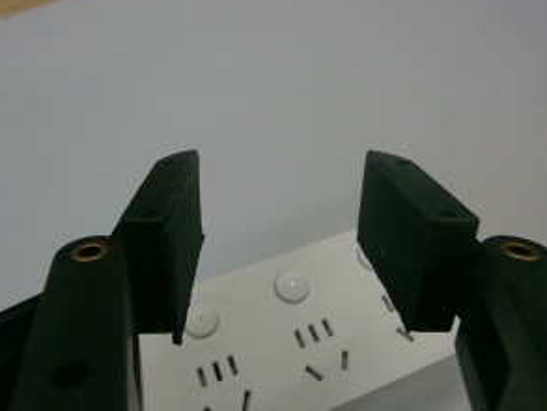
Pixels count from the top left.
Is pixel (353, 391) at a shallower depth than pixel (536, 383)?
nope
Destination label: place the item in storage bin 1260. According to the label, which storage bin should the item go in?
The item should go in storage bin 1260.
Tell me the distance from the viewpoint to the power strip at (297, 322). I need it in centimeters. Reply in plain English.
The power strip at (297, 322) is at a depth of 17.3 centimetres.
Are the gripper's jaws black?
Yes, both of the gripper's jaws are black.
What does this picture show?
The two black jaws of a gripper are open above a white power strip with round buttons and socket slots, lying on a plain pale surface.
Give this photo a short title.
Gripper above a power strip
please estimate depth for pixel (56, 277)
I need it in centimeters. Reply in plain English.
Judging by eye, pixel (56, 277) is 6.7 centimetres from the camera.
